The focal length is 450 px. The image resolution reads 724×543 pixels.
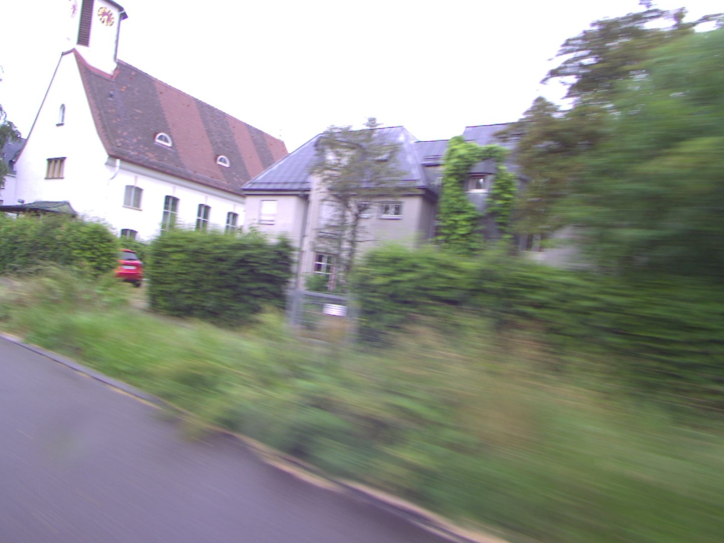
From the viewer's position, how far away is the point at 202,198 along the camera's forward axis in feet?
100.0

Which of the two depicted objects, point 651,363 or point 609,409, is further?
point 609,409

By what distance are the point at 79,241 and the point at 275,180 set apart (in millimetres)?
12032

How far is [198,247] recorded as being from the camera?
10.6 metres

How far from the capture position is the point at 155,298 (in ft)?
37.4

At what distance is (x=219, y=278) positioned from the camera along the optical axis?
408 inches

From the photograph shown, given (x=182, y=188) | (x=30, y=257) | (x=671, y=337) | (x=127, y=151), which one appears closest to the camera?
(x=671, y=337)

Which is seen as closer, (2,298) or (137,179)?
(2,298)

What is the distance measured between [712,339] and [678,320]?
0.39 m

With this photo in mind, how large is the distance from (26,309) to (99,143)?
21.3 m

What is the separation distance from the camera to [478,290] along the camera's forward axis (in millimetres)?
7379

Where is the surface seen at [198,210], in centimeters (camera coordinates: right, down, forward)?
(-1126, -407, 3027)

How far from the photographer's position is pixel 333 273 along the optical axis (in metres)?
22.1

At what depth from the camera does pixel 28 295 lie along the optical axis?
753 cm

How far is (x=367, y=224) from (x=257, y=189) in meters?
7.25

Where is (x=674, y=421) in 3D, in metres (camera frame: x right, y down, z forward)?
(4.44, 2.06, 6.55)

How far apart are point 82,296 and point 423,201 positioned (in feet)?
48.0

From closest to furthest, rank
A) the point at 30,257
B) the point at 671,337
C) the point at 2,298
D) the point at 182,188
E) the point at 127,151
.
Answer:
the point at 671,337 < the point at 2,298 < the point at 30,257 < the point at 127,151 < the point at 182,188

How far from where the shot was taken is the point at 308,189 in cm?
2260

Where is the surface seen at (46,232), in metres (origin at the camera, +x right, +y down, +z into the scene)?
(-11.01, -1.31, 15.03)

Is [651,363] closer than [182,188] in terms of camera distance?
Yes

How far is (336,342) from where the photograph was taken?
4817 mm

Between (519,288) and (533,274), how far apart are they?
292mm
